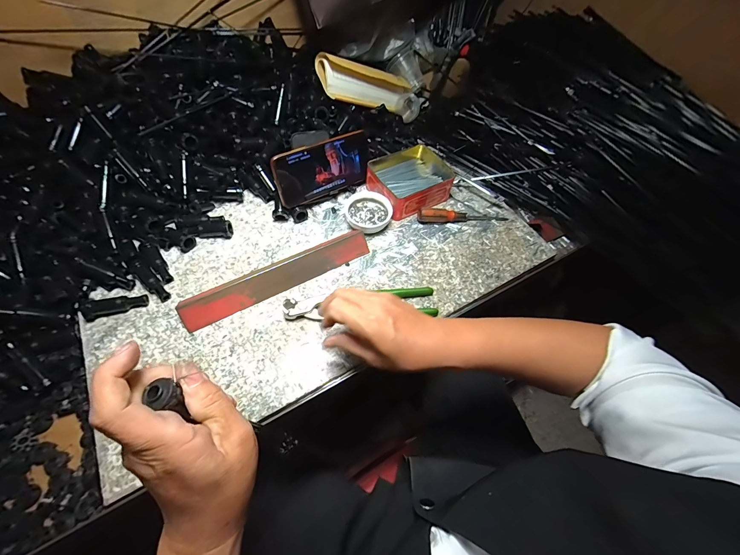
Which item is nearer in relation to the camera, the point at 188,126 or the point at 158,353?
the point at 158,353

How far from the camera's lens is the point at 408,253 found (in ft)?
1.58

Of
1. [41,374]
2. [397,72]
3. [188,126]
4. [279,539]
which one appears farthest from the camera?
[397,72]

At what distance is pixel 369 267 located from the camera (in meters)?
0.47

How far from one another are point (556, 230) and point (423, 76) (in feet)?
1.49

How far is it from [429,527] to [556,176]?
0.53 meters

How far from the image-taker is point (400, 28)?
65.5cm

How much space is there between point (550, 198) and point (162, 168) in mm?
624

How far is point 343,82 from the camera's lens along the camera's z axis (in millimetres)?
572

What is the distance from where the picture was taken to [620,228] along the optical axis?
48.6 cm

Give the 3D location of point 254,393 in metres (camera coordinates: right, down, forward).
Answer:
(-0.131, 0.131, 0.359)

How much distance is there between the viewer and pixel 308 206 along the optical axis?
520 mm

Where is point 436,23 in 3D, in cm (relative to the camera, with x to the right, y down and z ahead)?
(13.6, -52.1, 64.9)

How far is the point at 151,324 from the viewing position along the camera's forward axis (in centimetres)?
39.7

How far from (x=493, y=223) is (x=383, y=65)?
438 mm

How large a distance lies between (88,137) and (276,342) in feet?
1.37

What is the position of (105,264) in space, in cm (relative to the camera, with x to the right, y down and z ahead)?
(-35.0, -1.7, 41.8)

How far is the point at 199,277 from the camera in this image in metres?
0.44

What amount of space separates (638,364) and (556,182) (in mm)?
344

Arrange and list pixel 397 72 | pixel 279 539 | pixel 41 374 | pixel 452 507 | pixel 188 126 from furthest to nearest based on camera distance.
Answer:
pixel 397 72 > pixel 188 126 > pixel 279 539 > pixel 41 374 > pixel 452 507

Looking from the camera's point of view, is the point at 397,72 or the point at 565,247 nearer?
the point at 565,247

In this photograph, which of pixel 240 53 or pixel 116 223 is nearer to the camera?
pixel 116 223

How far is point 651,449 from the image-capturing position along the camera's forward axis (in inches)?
9.15
